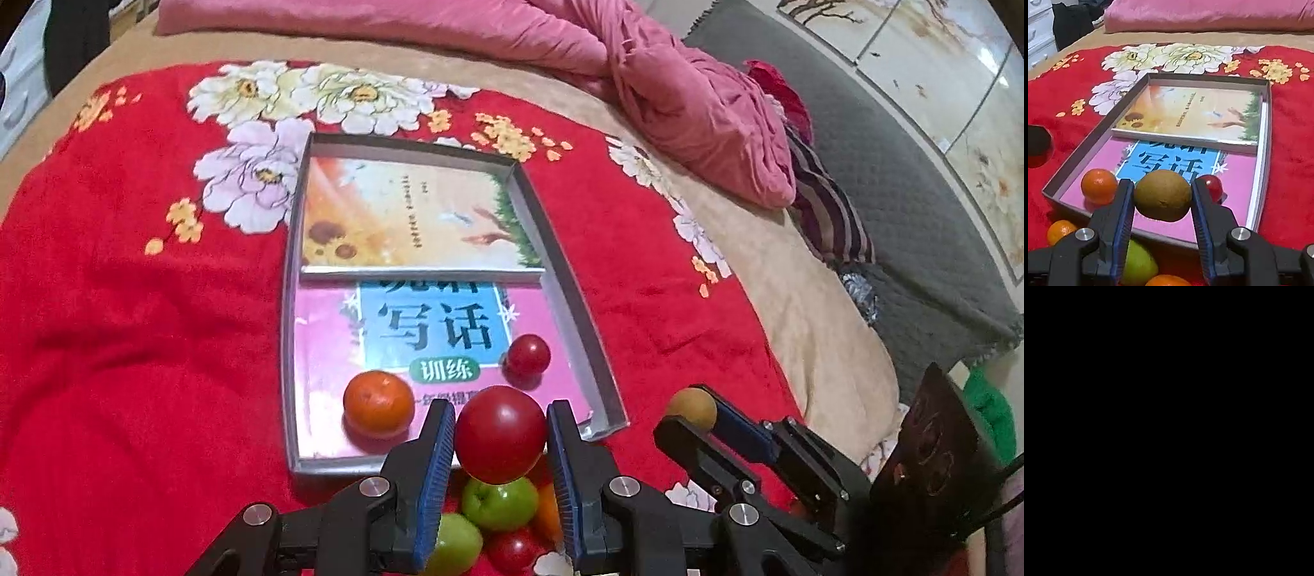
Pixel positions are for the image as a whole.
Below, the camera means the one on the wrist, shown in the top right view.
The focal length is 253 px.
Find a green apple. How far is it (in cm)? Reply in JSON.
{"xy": [1140, 265], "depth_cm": 18.2}
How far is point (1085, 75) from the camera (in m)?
0.56
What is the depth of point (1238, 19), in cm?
68.4
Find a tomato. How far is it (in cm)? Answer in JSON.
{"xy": [1031, 160], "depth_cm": 14.6}
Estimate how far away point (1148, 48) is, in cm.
61.5
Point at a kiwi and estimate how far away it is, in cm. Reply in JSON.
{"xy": [1164, 195], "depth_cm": 10.5}
